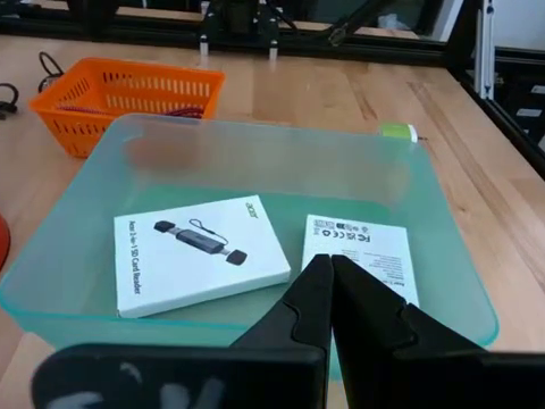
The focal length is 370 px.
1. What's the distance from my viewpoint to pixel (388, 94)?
The depth is 517 millimetres.
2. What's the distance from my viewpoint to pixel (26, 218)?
The depth is 298 millimetres.
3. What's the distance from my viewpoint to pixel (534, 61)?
The depth is 597 millimetres.
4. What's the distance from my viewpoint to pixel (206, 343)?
The depth is 183 millimetres.
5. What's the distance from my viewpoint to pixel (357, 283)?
The depth is 83 millimetres.
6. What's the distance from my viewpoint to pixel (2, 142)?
The depth is 367 millimetres.
